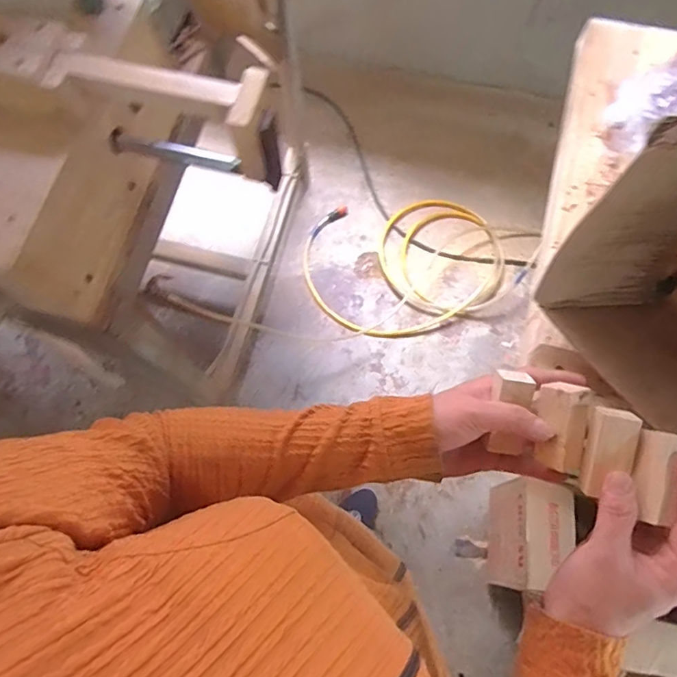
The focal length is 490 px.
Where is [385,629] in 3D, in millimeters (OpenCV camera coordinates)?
(24, 151, 256)

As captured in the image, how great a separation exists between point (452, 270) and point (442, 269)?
0.03 metres

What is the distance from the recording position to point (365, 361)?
1.44 metres

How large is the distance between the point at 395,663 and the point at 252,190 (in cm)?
140.6

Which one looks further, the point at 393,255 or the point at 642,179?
the point at 393,255

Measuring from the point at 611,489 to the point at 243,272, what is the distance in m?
1.13

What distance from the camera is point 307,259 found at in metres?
1.53

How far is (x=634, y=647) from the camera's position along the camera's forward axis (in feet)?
3.25

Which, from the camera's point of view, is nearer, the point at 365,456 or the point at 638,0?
the point at 365,456

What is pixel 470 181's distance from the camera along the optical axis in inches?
65.81

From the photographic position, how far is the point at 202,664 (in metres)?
0.19

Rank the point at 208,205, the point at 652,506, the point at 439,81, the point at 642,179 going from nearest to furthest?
1. the point at 652,506
2. the point at 642,179
3. the point at 208,205
4. the point at 439,81

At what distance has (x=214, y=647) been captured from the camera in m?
0.20

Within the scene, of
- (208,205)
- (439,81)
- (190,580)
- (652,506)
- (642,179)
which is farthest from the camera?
(439,81)

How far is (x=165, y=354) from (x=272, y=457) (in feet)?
1.74

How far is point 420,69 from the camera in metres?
1.57

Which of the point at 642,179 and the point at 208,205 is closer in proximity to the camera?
the point at 642,179

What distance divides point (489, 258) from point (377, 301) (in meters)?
0.37

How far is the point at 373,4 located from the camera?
4.687ft

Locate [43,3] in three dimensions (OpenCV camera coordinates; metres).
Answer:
(-0.335, -0.381, 0.559)

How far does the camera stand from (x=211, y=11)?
714mm

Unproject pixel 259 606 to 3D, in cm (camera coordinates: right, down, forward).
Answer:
(-3.5, 11.8, 21.7)
